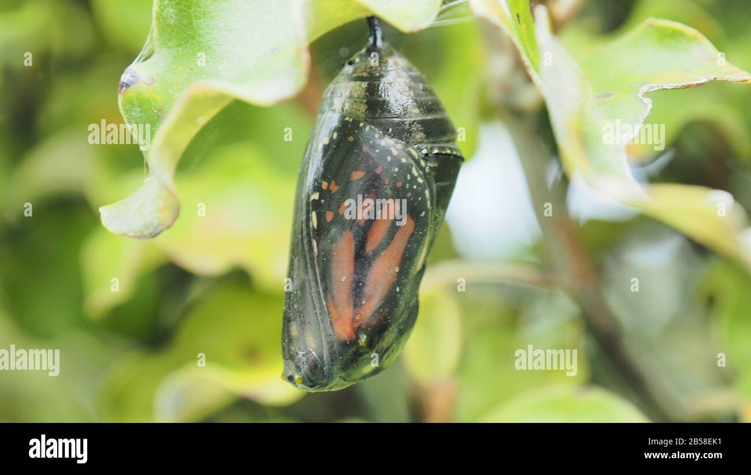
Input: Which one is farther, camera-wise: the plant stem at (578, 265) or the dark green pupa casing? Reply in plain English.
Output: The plant stem, by depth.
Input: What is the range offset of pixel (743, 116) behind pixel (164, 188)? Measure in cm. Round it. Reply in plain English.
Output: 4 centimeters, approximately.
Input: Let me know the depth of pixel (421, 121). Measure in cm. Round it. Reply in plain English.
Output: Somewhere near 7 centimeters.
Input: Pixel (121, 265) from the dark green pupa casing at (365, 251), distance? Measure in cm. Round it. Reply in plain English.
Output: It's about 3 centimeters.
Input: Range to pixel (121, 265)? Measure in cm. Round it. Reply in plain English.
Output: That's 9 centimeters.
